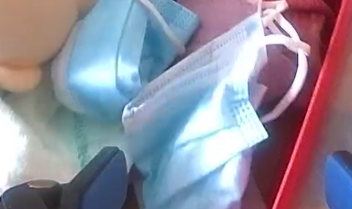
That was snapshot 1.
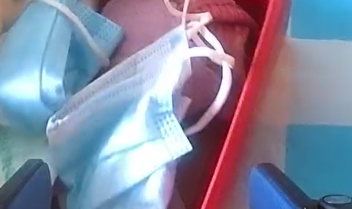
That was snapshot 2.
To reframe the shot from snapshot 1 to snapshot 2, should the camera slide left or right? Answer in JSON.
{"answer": "right"}
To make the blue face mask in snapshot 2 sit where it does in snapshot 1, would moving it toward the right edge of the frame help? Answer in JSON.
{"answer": "yes"}
